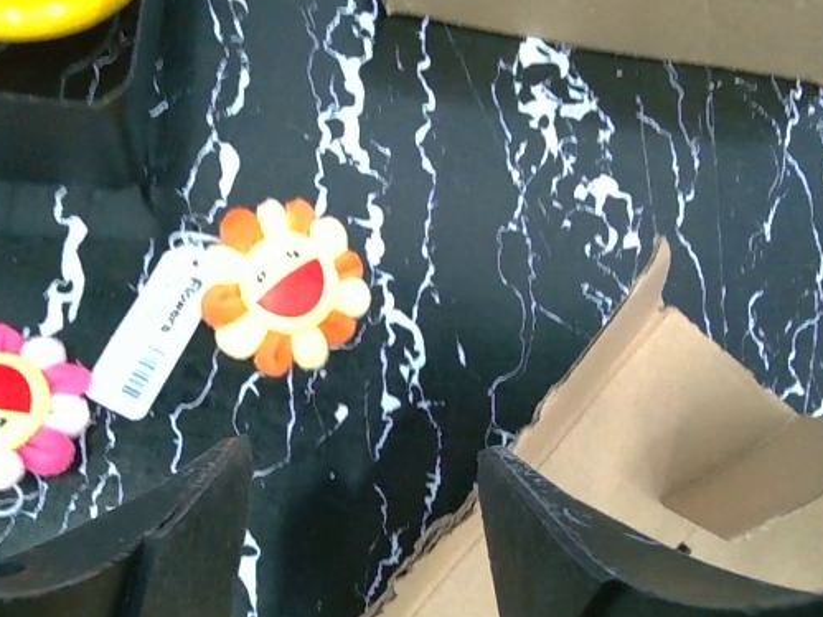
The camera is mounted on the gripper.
**depth of the orange flower toy
(in centimeters)**
25.5

**gripper aperture needed for the orange flower toy? (in centimeters)**
6.7

**How far off is the cardboard located at (810, 27) from whoever took this picture? (in centimeters)**
32.2

